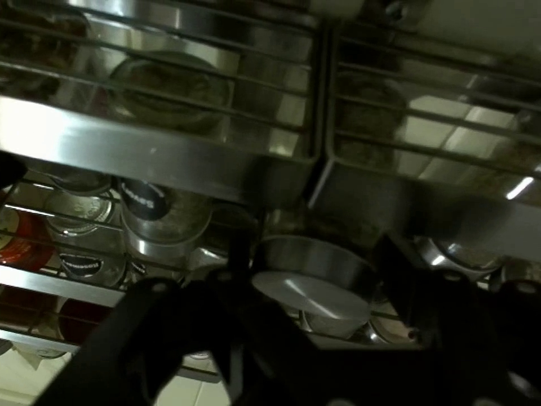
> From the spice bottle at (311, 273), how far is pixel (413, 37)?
~4.2 inches.
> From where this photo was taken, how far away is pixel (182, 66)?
~5.8 inches.
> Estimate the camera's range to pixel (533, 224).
~5.1 inches.
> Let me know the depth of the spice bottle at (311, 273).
~5.8 inches.
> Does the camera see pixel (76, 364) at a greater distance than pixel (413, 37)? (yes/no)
No.
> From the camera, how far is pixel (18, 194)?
~9.5 inches.
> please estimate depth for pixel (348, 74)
~6.2 inches.
